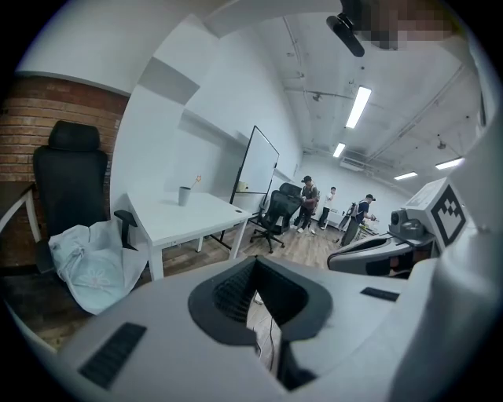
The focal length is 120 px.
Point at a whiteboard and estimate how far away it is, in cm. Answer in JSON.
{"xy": [261, 158], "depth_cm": 174.5}
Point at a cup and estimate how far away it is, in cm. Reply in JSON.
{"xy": [184, 191], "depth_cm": 69.5}
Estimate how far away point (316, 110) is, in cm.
242.2
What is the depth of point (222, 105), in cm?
103.5
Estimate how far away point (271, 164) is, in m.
2.158
